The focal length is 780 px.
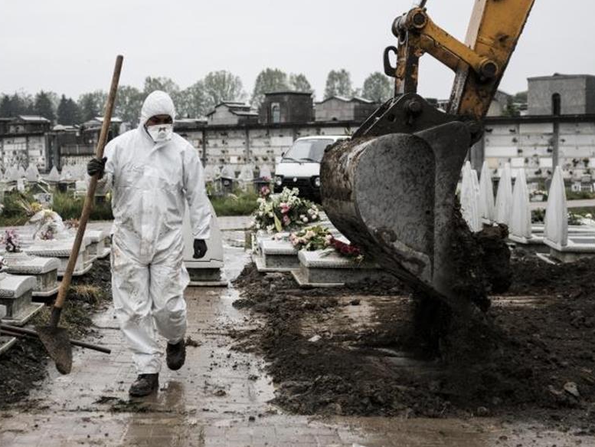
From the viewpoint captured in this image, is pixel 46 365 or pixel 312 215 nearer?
pixel 46 365

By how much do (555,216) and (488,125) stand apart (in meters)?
21.3

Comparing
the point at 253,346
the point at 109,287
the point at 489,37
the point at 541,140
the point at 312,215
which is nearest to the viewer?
the point at 489,37

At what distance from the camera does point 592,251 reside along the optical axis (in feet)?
33.4

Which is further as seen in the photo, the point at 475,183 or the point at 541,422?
the point at 475,183

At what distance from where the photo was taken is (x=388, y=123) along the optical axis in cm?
522

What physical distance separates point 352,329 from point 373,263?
7.80 ft

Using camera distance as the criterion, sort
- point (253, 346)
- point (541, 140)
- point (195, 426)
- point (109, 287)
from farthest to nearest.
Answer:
point (541, 140), point (109, 287), point (253, 346), point (195, 426)

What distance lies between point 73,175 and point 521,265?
71.0 feet

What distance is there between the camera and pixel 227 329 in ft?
24.5

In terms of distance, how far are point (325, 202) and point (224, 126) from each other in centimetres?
3012

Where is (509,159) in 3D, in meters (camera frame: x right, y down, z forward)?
(8.45, -2.57, 31.49)

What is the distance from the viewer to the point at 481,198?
14.7m

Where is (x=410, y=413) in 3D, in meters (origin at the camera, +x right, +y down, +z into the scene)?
(0.69, 1.17, 4.84)

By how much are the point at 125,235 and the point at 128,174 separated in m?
0.44

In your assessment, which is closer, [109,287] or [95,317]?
[95,317]

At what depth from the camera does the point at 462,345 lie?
5538 mm

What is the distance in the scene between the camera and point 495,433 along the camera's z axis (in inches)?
181

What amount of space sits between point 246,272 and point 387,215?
5857mm

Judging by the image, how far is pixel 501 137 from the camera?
31.6 meters

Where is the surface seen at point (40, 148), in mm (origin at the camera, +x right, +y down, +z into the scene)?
(-12482, -3651, 37604)

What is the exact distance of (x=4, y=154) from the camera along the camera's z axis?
38036 mm

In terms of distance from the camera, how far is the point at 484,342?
18.2 feet
